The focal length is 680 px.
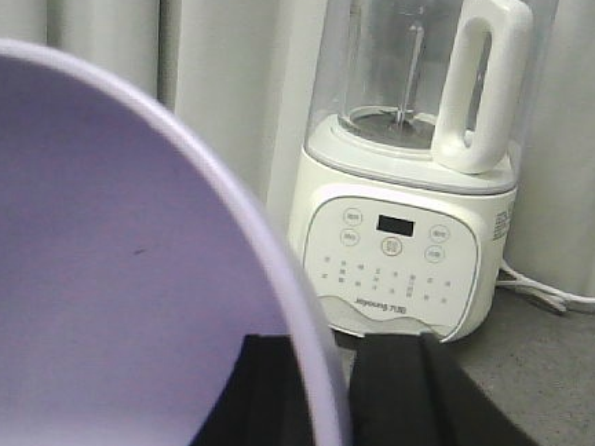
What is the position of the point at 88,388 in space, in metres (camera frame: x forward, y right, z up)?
(0.163, -0.048, -0.038)

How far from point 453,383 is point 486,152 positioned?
19.23 inches

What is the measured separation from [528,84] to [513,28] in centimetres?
5.7

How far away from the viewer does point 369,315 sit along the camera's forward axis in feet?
1.951

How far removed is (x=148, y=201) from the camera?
0.140 m

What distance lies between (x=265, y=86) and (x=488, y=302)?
0.342m

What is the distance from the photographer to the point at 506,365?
2.051 feet

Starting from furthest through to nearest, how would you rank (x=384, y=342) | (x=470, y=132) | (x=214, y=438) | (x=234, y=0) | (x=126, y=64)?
1. (x=126, y=64)
2. (x=234, y=0)
3. (x=470, y=132)
4. (x=384, y=342)
5. (x=214, y=438)

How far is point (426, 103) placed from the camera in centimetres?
60.9

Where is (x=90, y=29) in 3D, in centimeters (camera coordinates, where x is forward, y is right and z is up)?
(78.9, -23.4, 22.0)

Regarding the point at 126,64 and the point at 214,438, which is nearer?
the point at 214,438

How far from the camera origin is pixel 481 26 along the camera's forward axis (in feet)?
1.777

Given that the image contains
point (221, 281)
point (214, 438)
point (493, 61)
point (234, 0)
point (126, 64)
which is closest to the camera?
point (214, 438)

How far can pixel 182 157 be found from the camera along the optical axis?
0.117m

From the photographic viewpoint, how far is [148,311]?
155 millimetres

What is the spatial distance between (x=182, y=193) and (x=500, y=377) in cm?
53.5

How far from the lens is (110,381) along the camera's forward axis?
0.530ft

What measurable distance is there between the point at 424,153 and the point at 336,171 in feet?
0.276

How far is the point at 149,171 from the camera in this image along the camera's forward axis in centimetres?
13.4

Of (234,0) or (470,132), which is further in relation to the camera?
(234,0)

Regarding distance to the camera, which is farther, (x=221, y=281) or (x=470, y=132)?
(x=470, y=132)

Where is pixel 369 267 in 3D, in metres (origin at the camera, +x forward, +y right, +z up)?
(0.579, 0.062, -0.038)

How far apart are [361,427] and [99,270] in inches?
3.35
